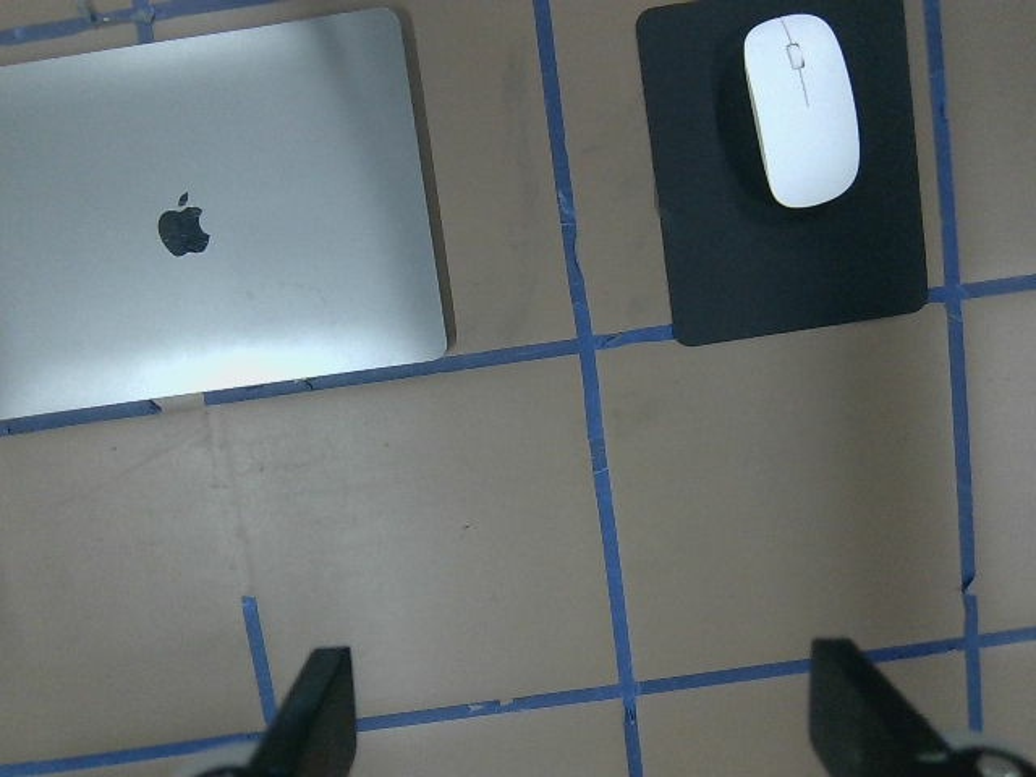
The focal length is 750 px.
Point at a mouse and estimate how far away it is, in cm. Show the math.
Location: (797, 73)
Opposite edges: (755, 119), (854, 100)
Size in pixels = √((854 − 755)² + (119 − 100)²) = 101 px
True size ≈ 6.0 cm
Distance from the camera = focal length × true size ÷ size in pixels = 750 × 6.0 ÷ 101 = 44.6 cm
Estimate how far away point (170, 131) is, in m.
0.463
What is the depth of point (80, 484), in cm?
49.8
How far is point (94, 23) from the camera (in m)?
0.458
